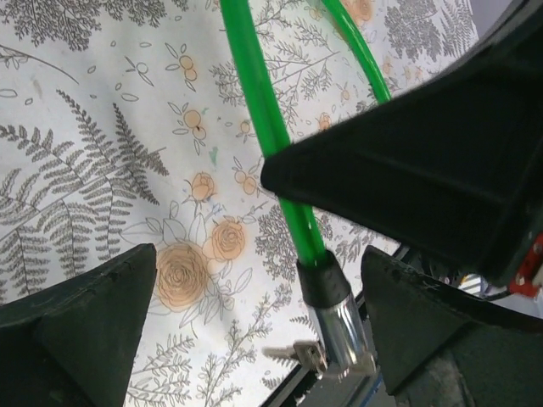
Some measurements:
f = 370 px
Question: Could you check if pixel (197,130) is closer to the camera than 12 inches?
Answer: Yes

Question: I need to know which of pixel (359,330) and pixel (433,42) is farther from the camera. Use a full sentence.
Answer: Given pixel (359,330) and pixel (433,42), the farther one from the lens is pixel (433,42).

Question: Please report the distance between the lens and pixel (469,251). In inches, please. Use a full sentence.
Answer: The z-distance from the camera to pixel (469,251) is 4.6 inches.

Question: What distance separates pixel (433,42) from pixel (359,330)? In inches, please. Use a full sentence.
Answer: The distance separating pixel (433,42) and pixel (359,330) is roughly 18.1 inches.

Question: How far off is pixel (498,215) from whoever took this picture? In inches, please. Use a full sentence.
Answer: From the lens, pixel (498,215) is about 4.3 inches away.

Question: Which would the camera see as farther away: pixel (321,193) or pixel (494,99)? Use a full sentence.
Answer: Between pixel (321,193) and pixel (494,99), the greater distance from the camera belongs to pixel (321,193).

